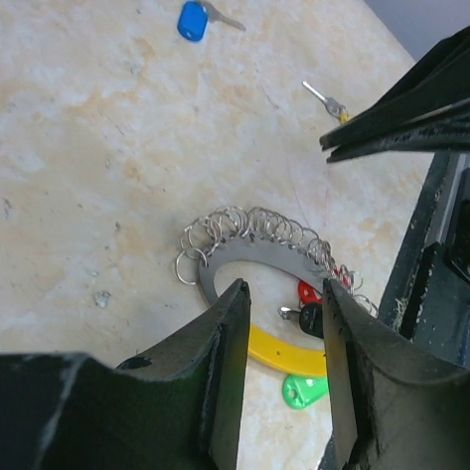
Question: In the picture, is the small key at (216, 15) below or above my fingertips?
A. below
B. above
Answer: B

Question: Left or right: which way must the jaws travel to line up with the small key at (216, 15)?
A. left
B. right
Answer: A

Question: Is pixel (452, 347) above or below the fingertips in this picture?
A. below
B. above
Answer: A

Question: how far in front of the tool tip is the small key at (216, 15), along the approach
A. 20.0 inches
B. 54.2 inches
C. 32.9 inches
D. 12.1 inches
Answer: D

